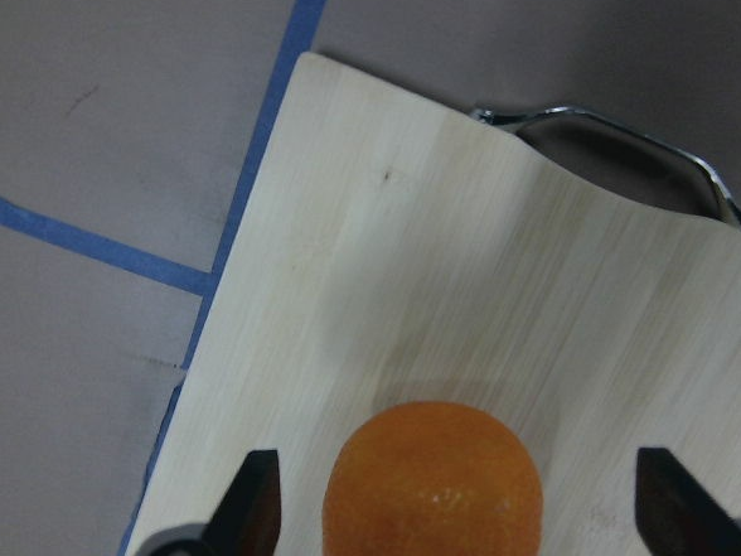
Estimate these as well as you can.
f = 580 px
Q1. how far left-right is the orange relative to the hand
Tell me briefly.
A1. 0.005 metres left to line up with the orange.

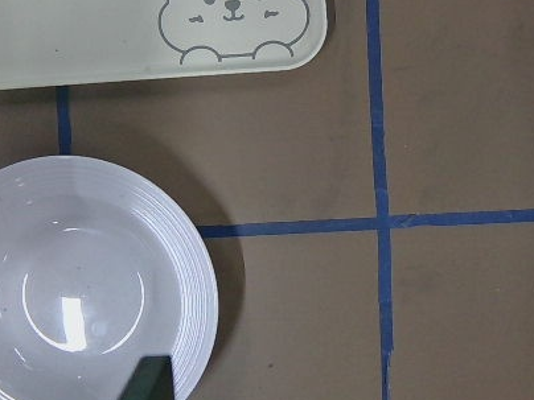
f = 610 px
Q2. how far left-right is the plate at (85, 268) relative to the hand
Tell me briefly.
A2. 0.190 metres left to line up with the plate at (85, 268).

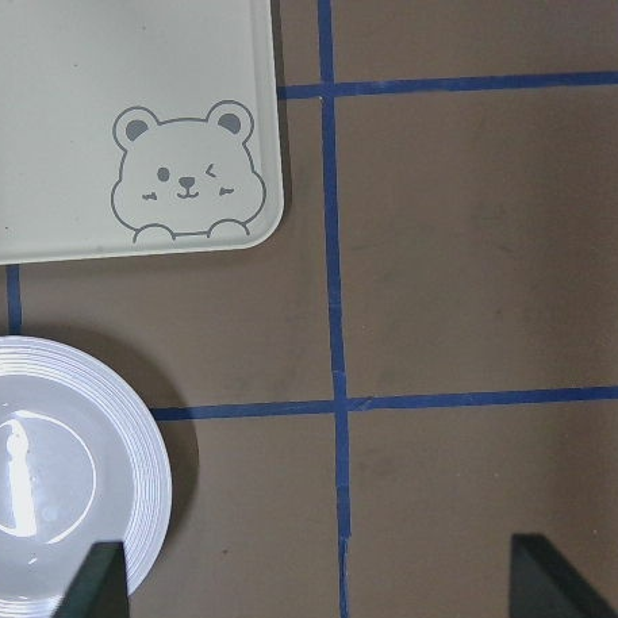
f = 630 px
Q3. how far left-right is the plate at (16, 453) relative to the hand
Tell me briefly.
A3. 0.204 metres left to line up with the plate at (16, 453).

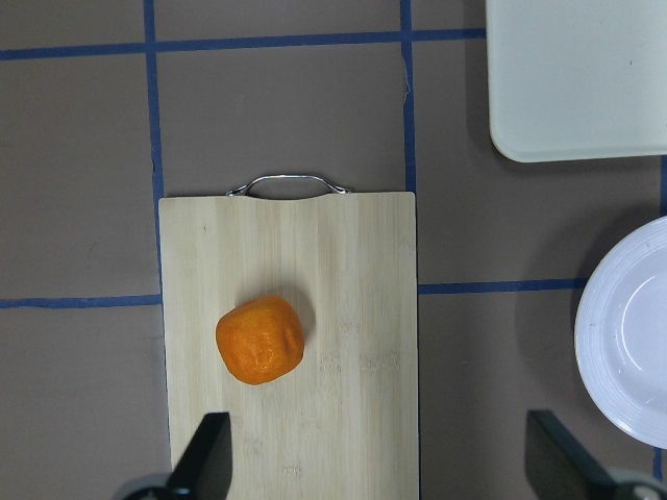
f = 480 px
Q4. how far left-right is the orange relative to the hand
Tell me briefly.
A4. 0.074 metres left to line up with the orange.

